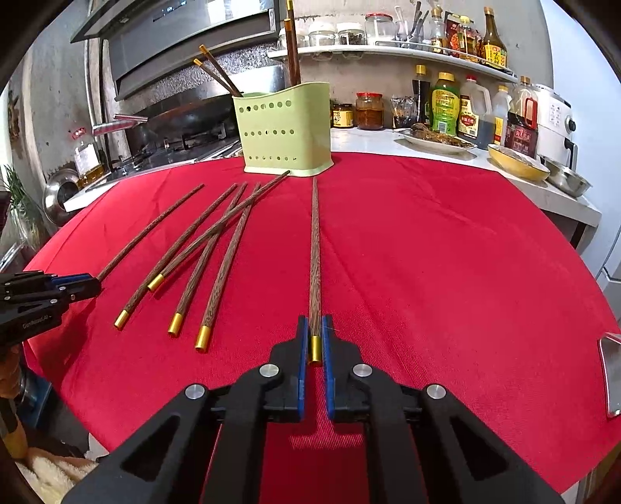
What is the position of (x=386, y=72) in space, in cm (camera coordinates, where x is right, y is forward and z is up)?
(24.9, 58.4, 65.3)

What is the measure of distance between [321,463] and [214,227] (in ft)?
0.69

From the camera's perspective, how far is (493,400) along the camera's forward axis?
8.5 cm

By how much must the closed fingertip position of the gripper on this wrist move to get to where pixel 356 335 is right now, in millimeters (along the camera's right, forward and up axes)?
(23, 1, -3)

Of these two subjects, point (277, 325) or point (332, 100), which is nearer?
point (277, 325)

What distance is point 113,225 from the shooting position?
0.929 ft

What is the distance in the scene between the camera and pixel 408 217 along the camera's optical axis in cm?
22.4

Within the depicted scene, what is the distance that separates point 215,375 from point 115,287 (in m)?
0.15

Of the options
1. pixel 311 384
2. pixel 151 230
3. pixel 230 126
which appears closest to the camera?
pixel 311 384

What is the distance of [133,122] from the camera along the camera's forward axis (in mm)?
460

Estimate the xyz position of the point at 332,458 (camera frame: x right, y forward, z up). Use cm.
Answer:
(0.8, 8.0, -8.5)

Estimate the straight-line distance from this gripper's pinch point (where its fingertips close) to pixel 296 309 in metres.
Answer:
0.02

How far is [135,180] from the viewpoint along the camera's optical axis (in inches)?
19.01

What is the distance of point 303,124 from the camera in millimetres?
280

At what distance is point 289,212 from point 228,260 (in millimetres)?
91

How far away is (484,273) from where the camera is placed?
15.7 cm

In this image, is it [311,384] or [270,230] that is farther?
[270,230]

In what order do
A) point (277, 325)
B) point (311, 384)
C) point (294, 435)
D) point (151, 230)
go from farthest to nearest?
point (151, 230) → point (277, 325) → point (311, 384) → point (294, 435)

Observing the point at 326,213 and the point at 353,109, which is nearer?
the point at 326,213

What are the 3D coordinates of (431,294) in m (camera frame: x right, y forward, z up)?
(0.081, 0.148, -0.020)

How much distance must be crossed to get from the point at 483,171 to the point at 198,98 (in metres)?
1.04

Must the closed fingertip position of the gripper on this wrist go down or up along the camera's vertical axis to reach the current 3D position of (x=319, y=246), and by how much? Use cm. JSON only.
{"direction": "up", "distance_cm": 5.2}

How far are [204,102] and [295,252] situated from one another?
2.024 feet

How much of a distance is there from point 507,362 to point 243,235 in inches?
9.23

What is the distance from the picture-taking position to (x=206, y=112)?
21.32 inches

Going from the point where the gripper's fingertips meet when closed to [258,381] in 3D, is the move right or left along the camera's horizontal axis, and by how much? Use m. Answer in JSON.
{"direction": "left", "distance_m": 0.018}

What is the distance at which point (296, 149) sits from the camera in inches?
12.04
